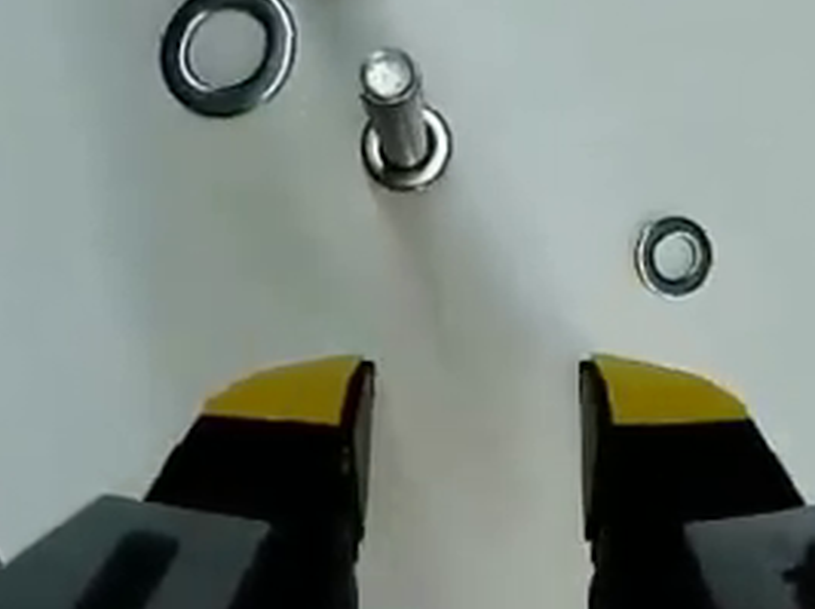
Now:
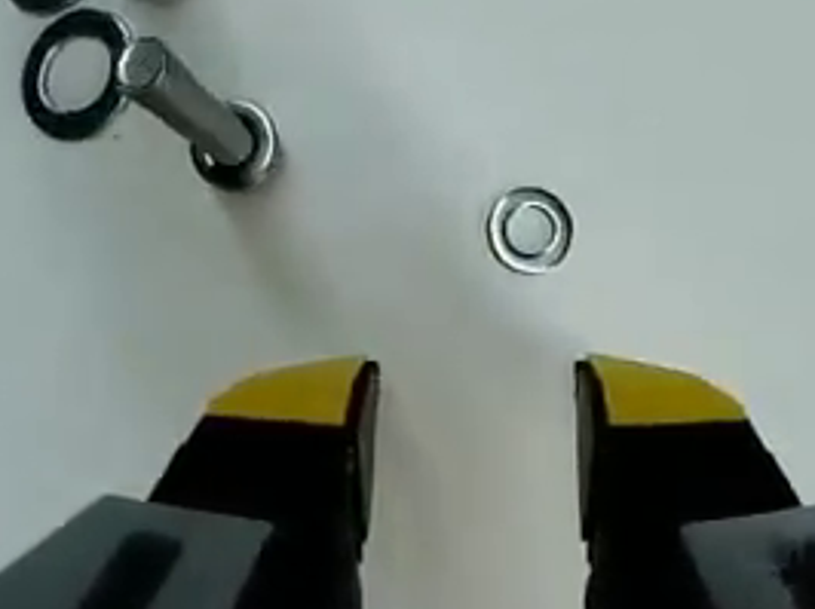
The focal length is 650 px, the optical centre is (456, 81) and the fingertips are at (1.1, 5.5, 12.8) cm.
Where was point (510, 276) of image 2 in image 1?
[648, 298]
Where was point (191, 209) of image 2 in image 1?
[342, 202]
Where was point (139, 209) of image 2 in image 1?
[279, 194]
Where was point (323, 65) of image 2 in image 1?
[491, 74]
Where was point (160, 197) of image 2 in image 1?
[310, 186]
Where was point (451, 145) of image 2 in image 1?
[600, 163]
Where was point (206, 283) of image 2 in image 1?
[352, 278]
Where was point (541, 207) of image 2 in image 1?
[687, 237]
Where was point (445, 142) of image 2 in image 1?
[595, 160]
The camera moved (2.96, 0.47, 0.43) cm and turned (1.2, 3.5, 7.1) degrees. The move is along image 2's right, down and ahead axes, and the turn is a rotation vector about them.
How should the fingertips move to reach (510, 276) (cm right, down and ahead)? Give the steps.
Match in image 1: (648, 298)
Lens distortion: too large to triangulate
Estimated depth ≈ 13.7 cm
Right of the camera ≈ 1.2 cm
Down from the camera ≈ 4.3 cm
Offset = (right, down, depth) - fingertips = (1.2, 4.3, 13.7) - (1.1, 5.5, 12.8) = (0.1, -1.2, 0.9) cm
Between the fingers? maybe
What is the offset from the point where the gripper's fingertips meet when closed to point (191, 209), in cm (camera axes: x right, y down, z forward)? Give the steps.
Match in image 1: (342, 202)
Lens distortion: too large to triangulate
Estimated depth ≈ 13.8 cm
Right of the camera ≈ -6.1 cm
Down from the camera ≈ 2.9 cm
Offset = (right, down, depth) - fingertips = (-6.1, 2.9, 13.8) - (1.1, 5.5, 12.8) = (-7.2, -2.6, 1.0) cm
Between the fingers? no
